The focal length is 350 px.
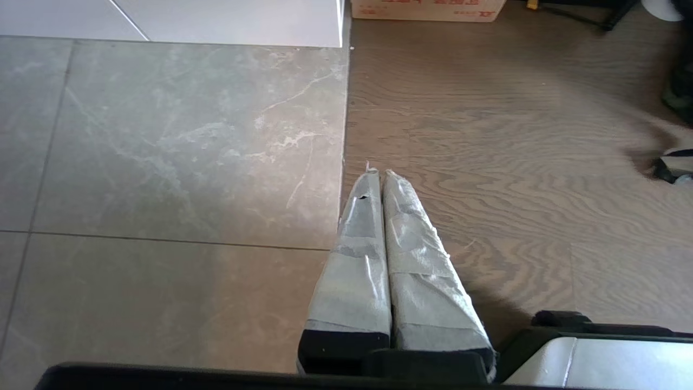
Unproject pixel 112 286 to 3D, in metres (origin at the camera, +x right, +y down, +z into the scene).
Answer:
(-0.458, 0.173, 0.697)

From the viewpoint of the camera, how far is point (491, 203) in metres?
0.706

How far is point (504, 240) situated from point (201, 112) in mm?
678

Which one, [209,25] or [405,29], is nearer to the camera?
[209,25]

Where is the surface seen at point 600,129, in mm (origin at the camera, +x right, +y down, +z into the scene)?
(525, -141, 726)

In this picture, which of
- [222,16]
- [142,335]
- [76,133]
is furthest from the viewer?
[76,133]

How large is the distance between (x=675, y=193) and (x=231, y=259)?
2.887 feet

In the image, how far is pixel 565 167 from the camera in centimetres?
71.4

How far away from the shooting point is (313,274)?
26.65 inches

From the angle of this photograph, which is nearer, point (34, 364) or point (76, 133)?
point (34, 364)

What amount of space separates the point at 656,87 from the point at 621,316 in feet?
1.569

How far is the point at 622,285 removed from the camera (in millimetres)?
667

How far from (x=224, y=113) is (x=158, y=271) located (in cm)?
34.7

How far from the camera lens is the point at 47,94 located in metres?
0.784

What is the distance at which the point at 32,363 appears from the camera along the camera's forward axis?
0.685 meters

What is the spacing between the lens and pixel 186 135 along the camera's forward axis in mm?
750

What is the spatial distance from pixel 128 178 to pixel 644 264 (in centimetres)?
103.7

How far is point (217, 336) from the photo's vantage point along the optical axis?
2.162 ft

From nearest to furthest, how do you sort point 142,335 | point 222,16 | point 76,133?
1. point 222,16
2. point 142,335
3. point 76,133

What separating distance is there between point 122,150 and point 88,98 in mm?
153

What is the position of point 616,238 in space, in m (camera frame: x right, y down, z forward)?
(0.525, 0.077, 0.684)

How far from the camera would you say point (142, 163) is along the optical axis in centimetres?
73.9
